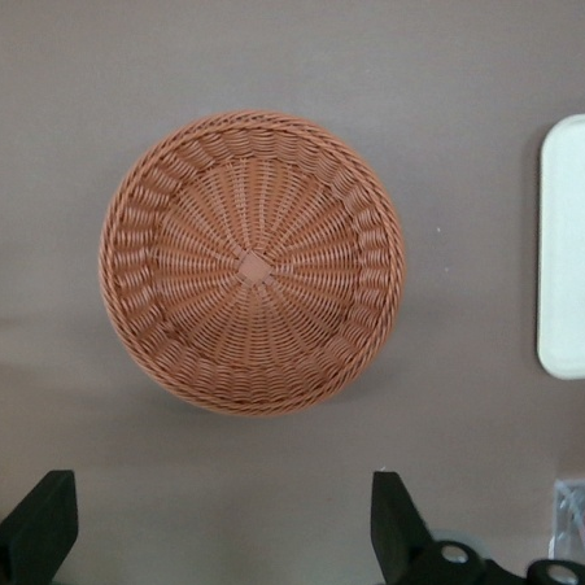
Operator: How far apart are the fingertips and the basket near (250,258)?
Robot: 0.375 m
